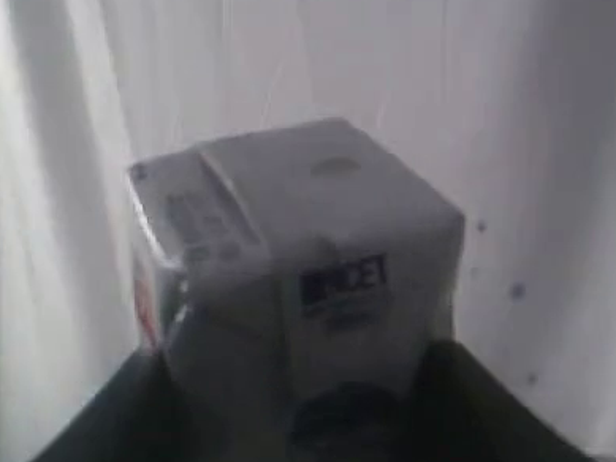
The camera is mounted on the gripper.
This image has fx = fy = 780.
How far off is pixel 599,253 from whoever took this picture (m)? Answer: Relative to the camera, pixel 599,253 sits at a depth of 0.592 m.
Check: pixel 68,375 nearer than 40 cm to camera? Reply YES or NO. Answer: NO
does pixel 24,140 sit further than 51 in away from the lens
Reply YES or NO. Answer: NO
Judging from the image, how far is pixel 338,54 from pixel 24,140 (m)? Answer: Straight-line distance, pixel 338,54 to pixel 24,140: 0.426 m.
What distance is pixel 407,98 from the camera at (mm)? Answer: The distance between the lens and pixel 407,98 is 616 mm.
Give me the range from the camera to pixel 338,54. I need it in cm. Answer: Pixel 338,54 has a depth from the camera of 62.1 cm.
